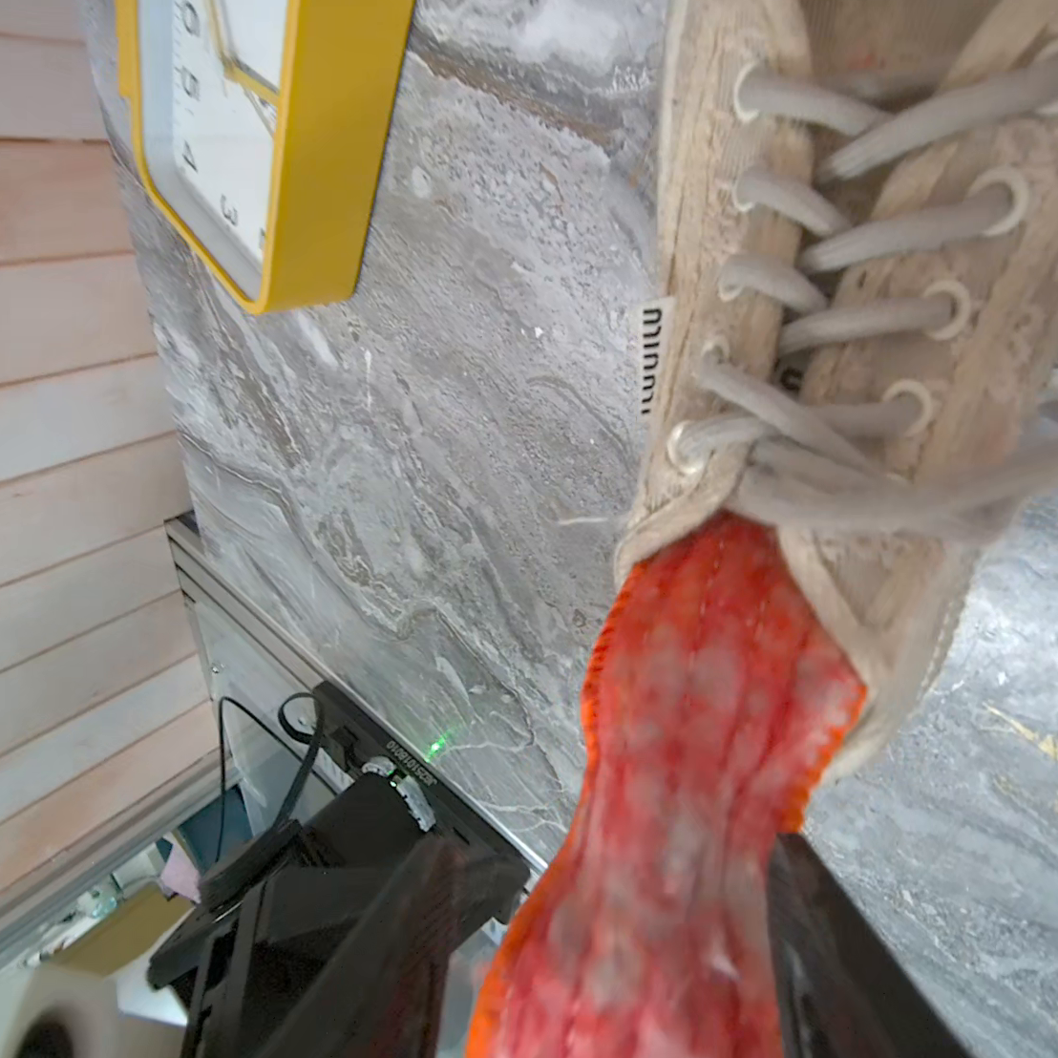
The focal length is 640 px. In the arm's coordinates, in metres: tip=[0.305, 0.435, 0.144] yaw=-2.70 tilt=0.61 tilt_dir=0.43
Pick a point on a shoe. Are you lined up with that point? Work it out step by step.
Shoe: pixel (878, 243)
Where the gripper would land if it went straight down: (868, 532)
Offset right in the image ≈ 0.006 m
Offset up in the image ≈ 0.078 m
Image right, in the arm's axes = (cos(yaw), sin(yaw)) = (cos(-2.70), sin(-2.70)) = (-0.904, -0.427)
Image up, in the arm's axes = (-sin(yaw), cos(yaw)) = (0.427, -0.904)
Move = offset right × image right + offset up × image up = 0.006 × (-0.904, -0.427) + 0.078 × (0.427, -0.904) = (0.028, -0.073) m
Goal = tip + move = (0.305, 0.435) + (0.028, -0.073) = (0.333, 0.362) m
Length of the move = √(0.028² + (-0.073)²) = 0.078 m
Lined up (within 0.02 m)? 0.078 ≥ 0.02, so no
